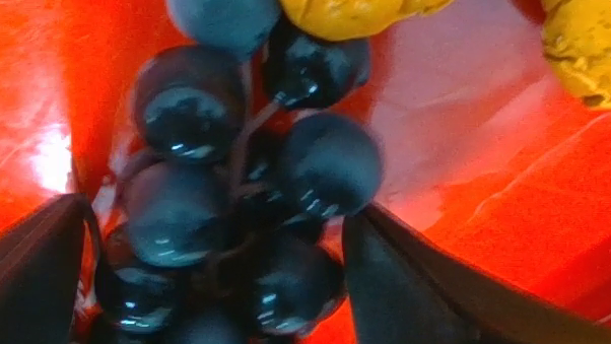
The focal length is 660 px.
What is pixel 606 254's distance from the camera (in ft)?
0.575

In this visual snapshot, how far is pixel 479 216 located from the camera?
0.166m

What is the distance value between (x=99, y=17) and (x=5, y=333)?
0.189ft

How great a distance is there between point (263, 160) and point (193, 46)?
2.6 centimetres

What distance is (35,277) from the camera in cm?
10.6

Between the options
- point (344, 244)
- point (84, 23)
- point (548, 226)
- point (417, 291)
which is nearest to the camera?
point (417, 291)

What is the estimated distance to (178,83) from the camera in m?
0.099

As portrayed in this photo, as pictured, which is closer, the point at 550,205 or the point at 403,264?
the point at 403,264

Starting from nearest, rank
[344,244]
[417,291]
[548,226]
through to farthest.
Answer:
[417,291], [344,244], [548,226]

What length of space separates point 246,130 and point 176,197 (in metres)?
0.018

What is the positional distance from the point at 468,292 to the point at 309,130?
0.037 metres

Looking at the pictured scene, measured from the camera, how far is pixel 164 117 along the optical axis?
0.326 feet

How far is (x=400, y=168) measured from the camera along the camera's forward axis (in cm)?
15.1

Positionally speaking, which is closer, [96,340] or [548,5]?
[548,5]

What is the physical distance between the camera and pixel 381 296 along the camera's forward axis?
0.115 m

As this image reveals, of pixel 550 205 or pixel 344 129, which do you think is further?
pixel 550 205

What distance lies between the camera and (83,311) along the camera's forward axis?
0.451ft

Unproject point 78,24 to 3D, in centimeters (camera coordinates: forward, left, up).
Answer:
(11.6, 4.2, 2.7)

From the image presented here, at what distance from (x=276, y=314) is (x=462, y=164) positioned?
0.058m

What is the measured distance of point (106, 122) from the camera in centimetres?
13.4

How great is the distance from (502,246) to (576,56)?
7.7 cm

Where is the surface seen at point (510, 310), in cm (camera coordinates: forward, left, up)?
(8.7, -2.5, -1.7)

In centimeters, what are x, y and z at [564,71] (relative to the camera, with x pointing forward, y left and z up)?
(11.0, -4.1, 1.6)
